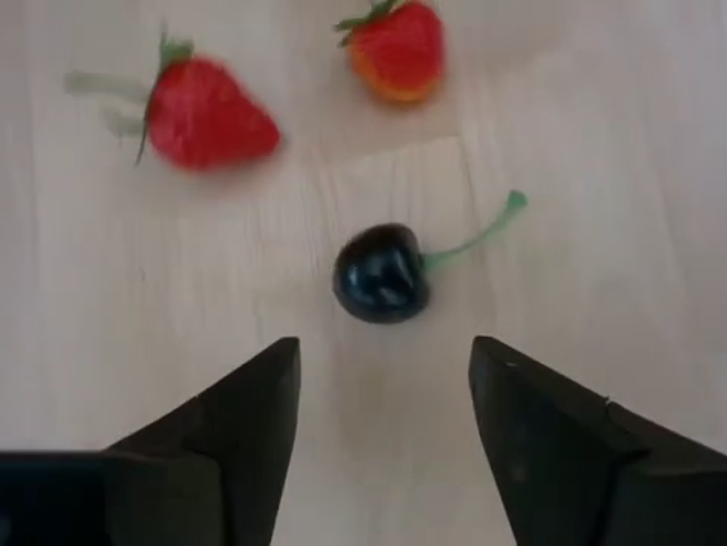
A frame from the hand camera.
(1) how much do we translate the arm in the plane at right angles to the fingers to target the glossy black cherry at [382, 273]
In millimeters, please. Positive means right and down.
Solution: (0, -13)
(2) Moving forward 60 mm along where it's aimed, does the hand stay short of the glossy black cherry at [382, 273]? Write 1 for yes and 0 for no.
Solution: 0
